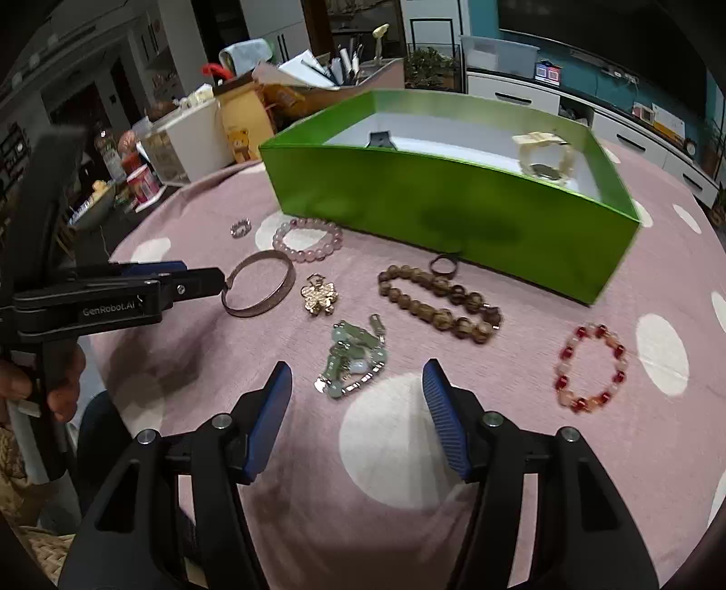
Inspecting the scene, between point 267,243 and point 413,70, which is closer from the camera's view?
point 267,243

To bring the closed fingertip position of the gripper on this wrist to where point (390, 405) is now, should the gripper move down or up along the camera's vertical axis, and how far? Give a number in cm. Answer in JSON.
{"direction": "down", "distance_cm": 1.9}

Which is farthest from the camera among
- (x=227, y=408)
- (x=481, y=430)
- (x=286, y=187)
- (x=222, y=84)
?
(x=222, y=84)

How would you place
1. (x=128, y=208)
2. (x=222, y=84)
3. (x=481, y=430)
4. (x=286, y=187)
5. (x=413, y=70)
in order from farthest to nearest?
(x=413, y=70) → (x=128, y=208) → (x=222, y=84) → (x=286, y=187) → (x=481, y=430)

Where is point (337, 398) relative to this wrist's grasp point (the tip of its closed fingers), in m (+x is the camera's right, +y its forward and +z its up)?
(-0.013, 0.010, -0.018)

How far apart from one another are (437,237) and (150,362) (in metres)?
0.234

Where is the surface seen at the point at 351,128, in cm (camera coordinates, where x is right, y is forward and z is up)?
(-0.9, 29.0, 19.8)

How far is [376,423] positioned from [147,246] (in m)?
0.334

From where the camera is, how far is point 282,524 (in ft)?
0.322

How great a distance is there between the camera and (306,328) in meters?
0.170

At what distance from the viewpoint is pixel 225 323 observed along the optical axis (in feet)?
0.596

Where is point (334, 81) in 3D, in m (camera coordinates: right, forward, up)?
(-0.043, 0.380, 0.368)

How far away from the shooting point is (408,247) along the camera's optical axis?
20.0 centimetres

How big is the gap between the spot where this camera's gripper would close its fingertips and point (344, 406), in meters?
0.024

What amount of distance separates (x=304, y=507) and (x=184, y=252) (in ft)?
0.847

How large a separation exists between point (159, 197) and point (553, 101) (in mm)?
1918

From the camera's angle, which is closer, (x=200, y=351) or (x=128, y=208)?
(x=200, y=351)

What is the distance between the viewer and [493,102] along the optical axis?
0.232 m

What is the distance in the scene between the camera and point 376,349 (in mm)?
152

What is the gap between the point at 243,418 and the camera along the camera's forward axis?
79 millimetres

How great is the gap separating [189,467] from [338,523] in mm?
78

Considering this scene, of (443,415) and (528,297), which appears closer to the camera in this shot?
(443,415)

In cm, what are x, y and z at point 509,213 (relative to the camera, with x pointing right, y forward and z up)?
(8.4, 13.6, 4.6)

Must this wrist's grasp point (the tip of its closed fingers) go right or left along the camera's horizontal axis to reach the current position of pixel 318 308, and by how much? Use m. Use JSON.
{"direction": "left", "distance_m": 0.027}

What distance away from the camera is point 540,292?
159 mm

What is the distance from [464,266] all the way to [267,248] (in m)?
0.158

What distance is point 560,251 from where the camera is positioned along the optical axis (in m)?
0.132
